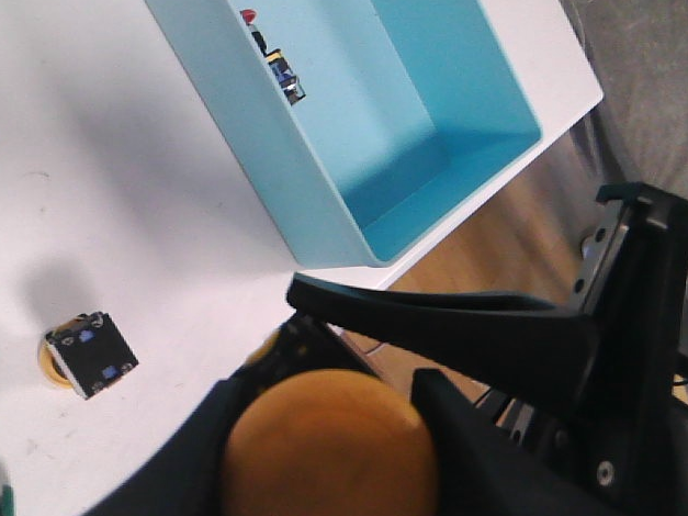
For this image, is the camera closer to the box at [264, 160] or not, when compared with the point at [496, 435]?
no
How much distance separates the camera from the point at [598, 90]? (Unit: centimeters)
I'd estimate 76.5 cm.
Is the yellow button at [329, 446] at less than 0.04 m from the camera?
no
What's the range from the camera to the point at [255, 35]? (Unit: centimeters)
Around 42.6 cm.
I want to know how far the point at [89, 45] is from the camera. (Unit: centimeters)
It's roughly 36.3 cm from the lens.
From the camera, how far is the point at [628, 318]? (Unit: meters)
Estimated at 0.150 m.
